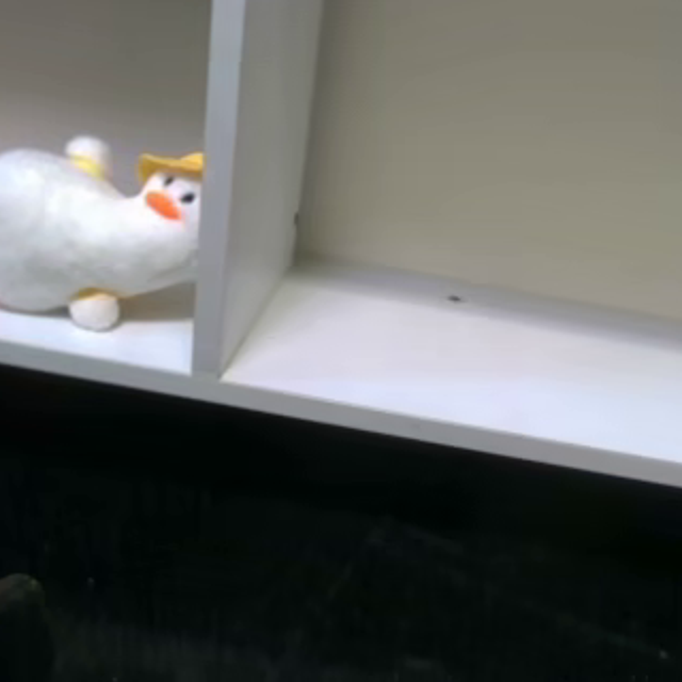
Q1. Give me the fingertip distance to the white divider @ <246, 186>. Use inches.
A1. 9.2 in.

